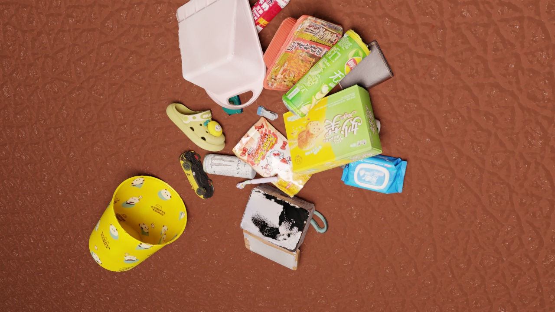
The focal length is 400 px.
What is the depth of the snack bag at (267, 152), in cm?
106.9
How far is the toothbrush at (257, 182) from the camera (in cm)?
109.2
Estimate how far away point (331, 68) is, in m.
0.870
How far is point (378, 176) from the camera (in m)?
0.989
